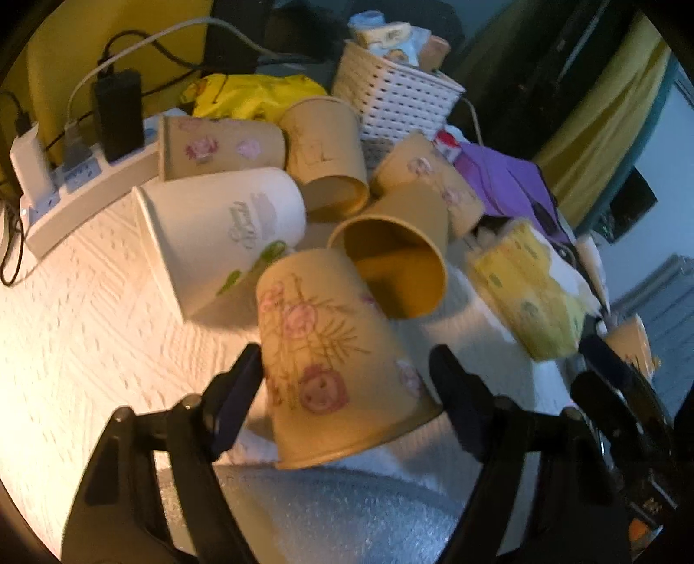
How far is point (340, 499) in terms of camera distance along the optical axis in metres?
0.10

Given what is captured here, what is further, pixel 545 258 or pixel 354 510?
pixel 545 258

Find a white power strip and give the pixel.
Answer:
(65, 195)

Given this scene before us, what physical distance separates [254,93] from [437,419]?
26.8 cm

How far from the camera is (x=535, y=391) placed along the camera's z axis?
0.577ft

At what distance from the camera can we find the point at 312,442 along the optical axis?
0.230 ft

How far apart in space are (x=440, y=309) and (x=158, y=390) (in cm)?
19.0

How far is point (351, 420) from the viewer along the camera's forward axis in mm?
70

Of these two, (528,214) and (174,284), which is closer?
(174,284)

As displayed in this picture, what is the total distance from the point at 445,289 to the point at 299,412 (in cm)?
9.0

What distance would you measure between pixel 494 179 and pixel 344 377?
0.31 m

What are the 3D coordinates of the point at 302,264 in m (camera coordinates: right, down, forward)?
(-0.018, -0.008, 0.109)

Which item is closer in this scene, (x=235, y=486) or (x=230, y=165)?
(x=235, y=486)

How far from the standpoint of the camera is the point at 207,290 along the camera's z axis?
4.18 inches

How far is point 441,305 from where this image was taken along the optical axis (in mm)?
190

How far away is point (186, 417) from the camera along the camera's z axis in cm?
6.2

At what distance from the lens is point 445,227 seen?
159 millimetres

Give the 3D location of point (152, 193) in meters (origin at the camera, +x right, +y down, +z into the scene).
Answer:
(-0.078, -0.036, 0.083)
